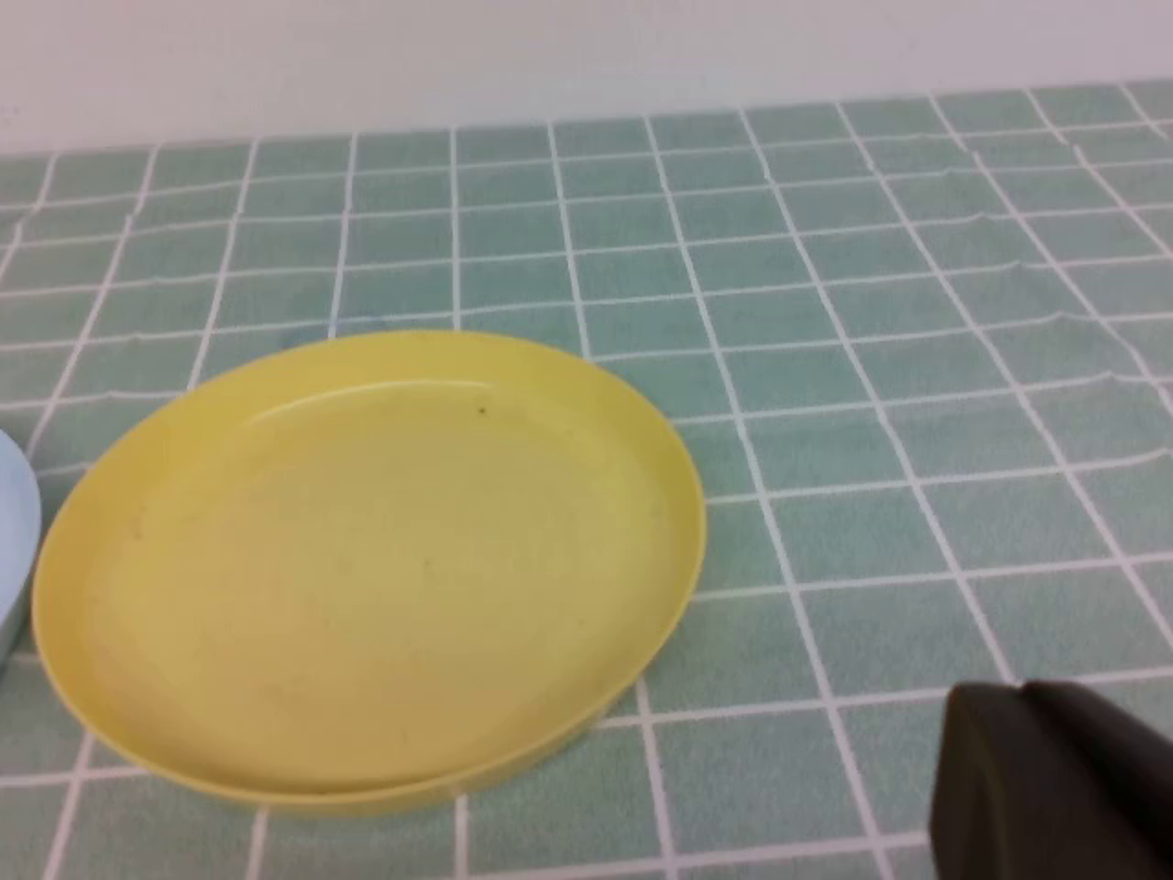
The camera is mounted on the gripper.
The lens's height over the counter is 24.2 centimetres.
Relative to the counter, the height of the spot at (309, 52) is 4.5 centimetres.
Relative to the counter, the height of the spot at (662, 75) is 2.2 centimetres.
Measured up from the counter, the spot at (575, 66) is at 3.0 centimetres.
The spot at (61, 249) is 0.0 centimetres above the counter.
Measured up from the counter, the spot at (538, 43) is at 4.3 centimetres.
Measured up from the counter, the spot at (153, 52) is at 4.9 centimetres.
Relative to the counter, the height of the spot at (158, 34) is 5.8 centimetres.
